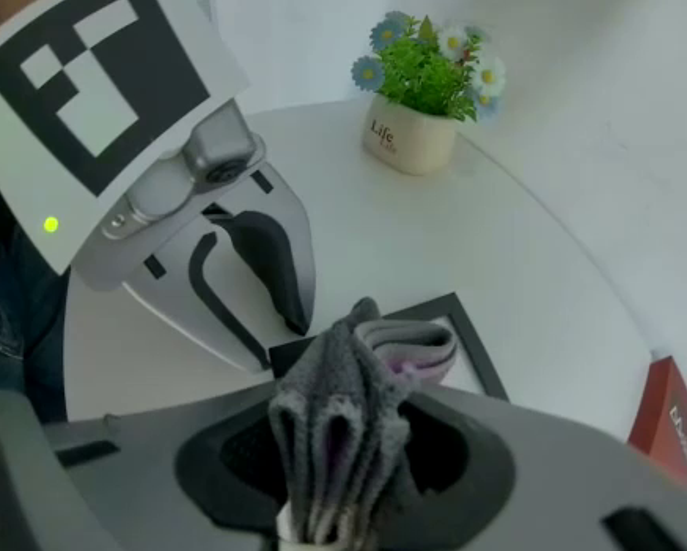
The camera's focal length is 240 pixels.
Question: How do pixel [462, 273] and pixel [417, 213] compare, which is closer to the camera?
Answer: Pixel [462, 273].

Question: Say how much deeper pixel [154, 334] sits than pixel [277, 200].
Answer: 3.3 cm.

Question: Range to pixel [272, 207]?
Answer: 12.4 cm.

Question: Which is at a greater distance from the camera, pixel [473, 342] or pixel [365, 128]?
Answer: Pixel [365, 128].

